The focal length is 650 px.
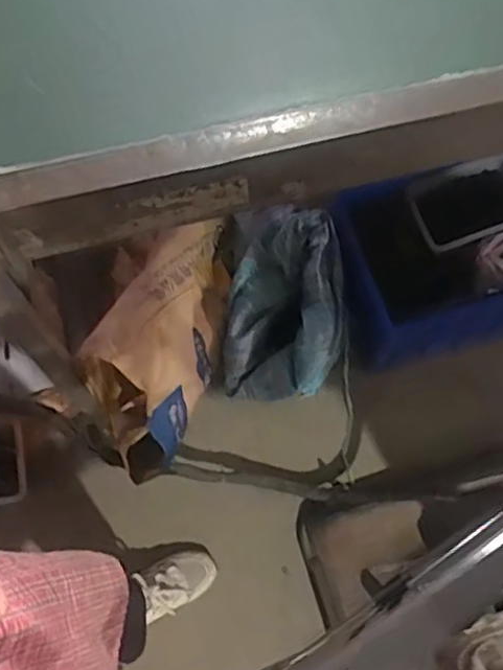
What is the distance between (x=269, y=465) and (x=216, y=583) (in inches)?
9.90

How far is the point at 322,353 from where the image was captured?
1247 mm

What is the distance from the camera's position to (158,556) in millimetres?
1259

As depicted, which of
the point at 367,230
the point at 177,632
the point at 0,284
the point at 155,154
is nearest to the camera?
the point at 155,154

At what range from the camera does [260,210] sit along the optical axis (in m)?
1.43

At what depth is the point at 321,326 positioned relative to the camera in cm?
125.8

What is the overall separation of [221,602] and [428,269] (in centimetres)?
78.2

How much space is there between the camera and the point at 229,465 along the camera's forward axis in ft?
4.38

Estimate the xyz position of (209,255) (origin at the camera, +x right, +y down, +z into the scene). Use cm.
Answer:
(-9.0, -17.2, 142.8)

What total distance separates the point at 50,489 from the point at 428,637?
108.4 centimetres

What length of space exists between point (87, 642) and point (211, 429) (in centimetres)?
75.2

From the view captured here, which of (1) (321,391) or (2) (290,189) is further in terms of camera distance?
(1) (321,391)

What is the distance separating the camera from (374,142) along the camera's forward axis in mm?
718

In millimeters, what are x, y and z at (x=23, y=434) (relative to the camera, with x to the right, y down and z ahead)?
(-461, 202, 1333)

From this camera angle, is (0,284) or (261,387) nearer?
(0,284)

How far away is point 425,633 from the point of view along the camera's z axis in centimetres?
34.4

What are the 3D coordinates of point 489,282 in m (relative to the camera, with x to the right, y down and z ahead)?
(0.474, -0.104, 1.279)

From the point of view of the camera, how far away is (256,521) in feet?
4.27

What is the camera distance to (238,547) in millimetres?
1286

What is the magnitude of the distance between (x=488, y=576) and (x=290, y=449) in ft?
3.35

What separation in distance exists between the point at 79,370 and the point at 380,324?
569 mm

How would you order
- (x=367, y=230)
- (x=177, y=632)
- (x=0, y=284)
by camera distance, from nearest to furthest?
(x=0, y=284) < (x=177, y=632) < (x=367, y=230)

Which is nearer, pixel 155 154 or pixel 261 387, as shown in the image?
pixel 155 154
